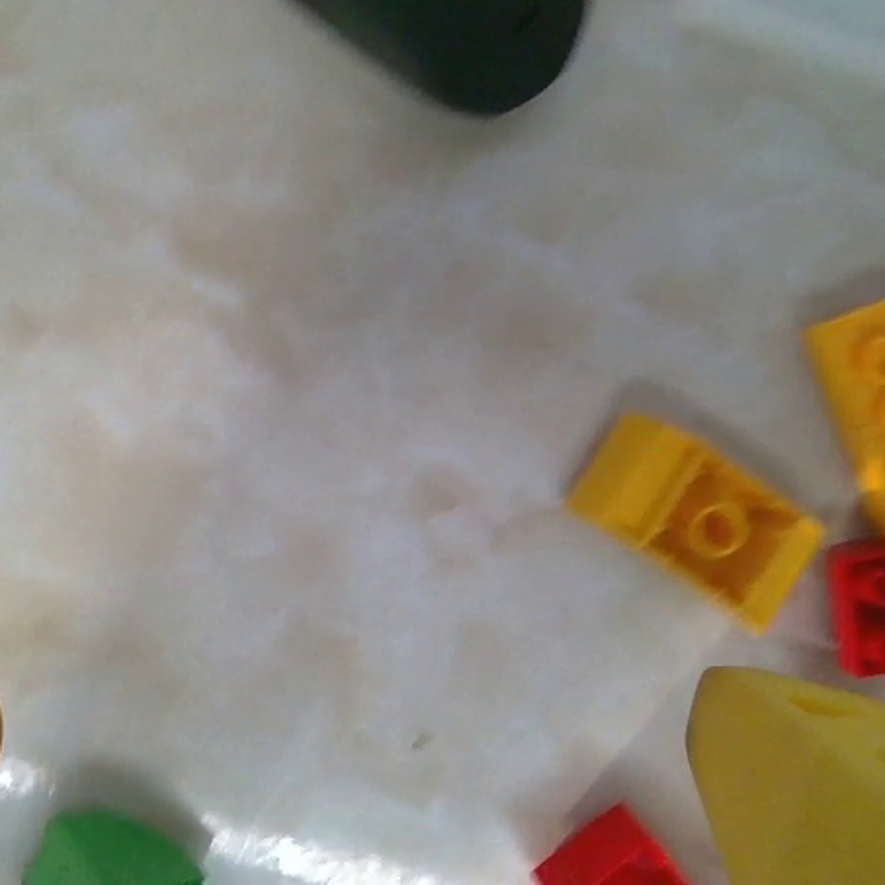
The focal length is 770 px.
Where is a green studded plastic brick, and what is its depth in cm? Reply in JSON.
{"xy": [90, 846], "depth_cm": 18.9}
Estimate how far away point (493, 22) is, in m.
0.19
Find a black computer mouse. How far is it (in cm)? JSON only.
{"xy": [473, 24], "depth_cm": 19.3}
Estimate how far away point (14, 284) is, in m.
0.21
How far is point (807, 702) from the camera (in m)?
0.08
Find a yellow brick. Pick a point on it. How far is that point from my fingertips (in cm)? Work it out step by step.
Where the fingertips would meet: pixel (343, 703), depth ≈ 9.4 cm
Yellow brick: pixel (655, 489), depth ≈ 19.5 cm
Forward = object depth − fingertip depth = 19.5 − 9.4 = 10.1 cm
Right of the fingertips ≈ 8.1 cm
Down from the fingertips ≈ -1.7 cm
Straight-line distance = √(forward² + right² + down²) = √(10.1² + 8.1² + (-1.7)²) = 13.1 cm
